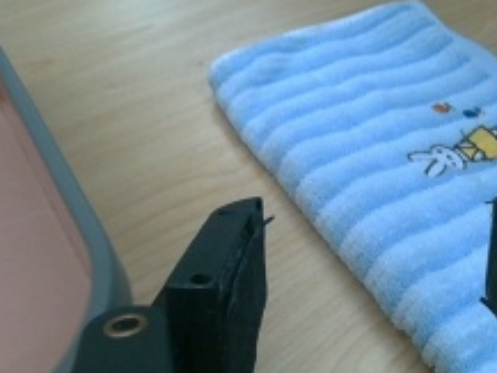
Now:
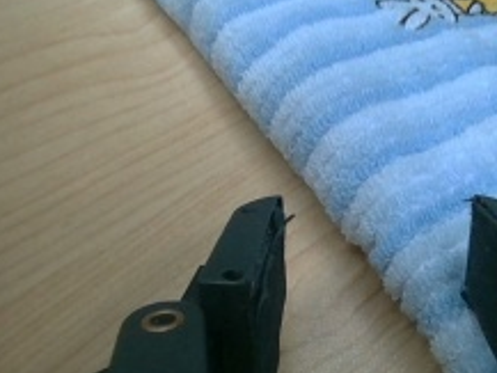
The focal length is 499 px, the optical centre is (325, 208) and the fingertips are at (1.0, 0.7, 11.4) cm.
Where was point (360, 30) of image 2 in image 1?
[398, 179]
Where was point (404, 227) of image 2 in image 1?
[434, 319]
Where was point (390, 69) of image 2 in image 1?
[420, 208]
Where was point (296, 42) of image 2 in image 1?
[356, 190]
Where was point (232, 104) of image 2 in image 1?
[309, 228]
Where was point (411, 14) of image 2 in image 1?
[432, 165]
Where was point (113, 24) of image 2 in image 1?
[220, 166]
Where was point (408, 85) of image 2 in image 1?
[432, 220]
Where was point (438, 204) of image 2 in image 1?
[456, 303]
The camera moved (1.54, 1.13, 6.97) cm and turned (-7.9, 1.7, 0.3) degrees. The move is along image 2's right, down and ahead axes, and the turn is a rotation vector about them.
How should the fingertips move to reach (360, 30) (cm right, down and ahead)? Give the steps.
Match in image 1: (398, 179)
Lens distortion: small
With the camera's turn undone = (398, 179) rotated by (7.9, -1.7, -0.3) degrees = (384, 109)
Shift in y = 109 - 30 = 79 px
Pixels from centre = 109 - 208 = -99 px
Depth = (focal length · move down - pixels from centre · move ahead) / shift = (499 · 1.13 - (-99) · 6.97) / 79 = (563.87 - (-690.03)) / 79 = 1253.9 / 79 = 15.9 cm
Right of the camera = (x - centre x) · depth / focal length = (360 - 325) · 15.9 / 499 = 1.1 cm
Down from the camera = (y - centre y) · depth / focal length = (30 - 208) · 15.9 / 499 = -5.7 cm
From the fingertips = (right, down, depth) - fingertips = (1.1, -5.7, 15.9) - (1.0, 0.7, 11.4) = (0.1, -6.4, 4.5) cm
Between the fingers? no
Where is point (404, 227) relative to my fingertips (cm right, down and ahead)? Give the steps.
Match in image 1: (434, 319)
Lens distortion: small, but the point shifts too little to triangulate reliably
Depth ≈ 10.9 cm
Right of the camera = (x - centre x) · depth / focal length = (404 - 325) · 10.9 / 499 = 1.7 cm
Down from the camera = (y - centre y) · depth / focal length = (227 - 208) · 10.9 / 499 = 0.4 cm
From the fingertips = (right, down, depth) - fingertips = (1.7, 0.4, 10.9) - (1.0, 0.7, 11.4) = (0.7, -0.3, -0.5) cm
Between the fingers? yes
